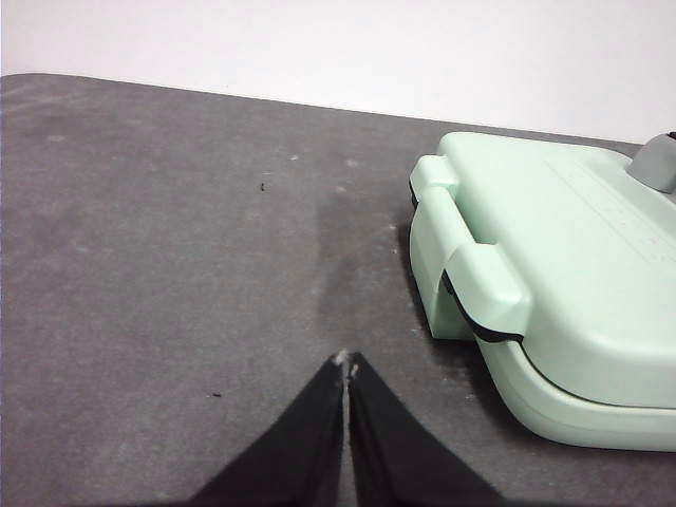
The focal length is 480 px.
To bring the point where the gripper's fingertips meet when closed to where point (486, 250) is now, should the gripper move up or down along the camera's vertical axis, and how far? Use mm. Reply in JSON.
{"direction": "up", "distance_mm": 31}

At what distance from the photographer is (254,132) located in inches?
22.51

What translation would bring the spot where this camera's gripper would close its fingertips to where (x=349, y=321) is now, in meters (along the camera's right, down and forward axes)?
(0.001, 0.015, 0.191)

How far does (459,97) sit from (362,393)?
0.68 m

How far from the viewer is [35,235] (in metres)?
0.34

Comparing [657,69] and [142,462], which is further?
[657,69]

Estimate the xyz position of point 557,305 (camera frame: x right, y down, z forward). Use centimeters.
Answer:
(9.3, 2.3, 21.2)

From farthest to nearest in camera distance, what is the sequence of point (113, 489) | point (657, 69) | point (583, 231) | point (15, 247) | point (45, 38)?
point (657, 69) > point (45, 38) > point (15, 247) > point (583, 231) > point (113, 489)

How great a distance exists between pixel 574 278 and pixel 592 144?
58.2 centimetres

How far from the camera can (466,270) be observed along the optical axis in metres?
0.25

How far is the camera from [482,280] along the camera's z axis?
0.771 ft

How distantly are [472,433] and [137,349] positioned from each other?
0.19 metres

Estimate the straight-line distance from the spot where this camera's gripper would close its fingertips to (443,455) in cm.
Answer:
5.0

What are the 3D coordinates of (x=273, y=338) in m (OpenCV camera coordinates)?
(-0.044, 0.052, 0.292)

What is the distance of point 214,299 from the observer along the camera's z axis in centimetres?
31.4

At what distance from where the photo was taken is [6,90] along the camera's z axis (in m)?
0.58

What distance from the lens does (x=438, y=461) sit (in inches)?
2.92

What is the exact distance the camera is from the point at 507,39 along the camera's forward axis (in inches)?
26.15

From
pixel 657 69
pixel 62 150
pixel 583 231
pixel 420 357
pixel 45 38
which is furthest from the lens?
pixel 657 69

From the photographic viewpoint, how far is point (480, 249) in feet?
0.84

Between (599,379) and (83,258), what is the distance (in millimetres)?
316

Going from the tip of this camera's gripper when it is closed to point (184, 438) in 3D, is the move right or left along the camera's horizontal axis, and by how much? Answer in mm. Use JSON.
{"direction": "left", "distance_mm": 78}

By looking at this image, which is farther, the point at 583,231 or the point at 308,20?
the point at 308,20

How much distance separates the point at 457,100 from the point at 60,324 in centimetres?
60.4

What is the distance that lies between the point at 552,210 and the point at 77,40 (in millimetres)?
632

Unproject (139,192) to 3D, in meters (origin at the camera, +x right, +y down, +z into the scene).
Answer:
(-0.177, -0.053, 0.413)

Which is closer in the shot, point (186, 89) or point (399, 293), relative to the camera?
point (399, 293)
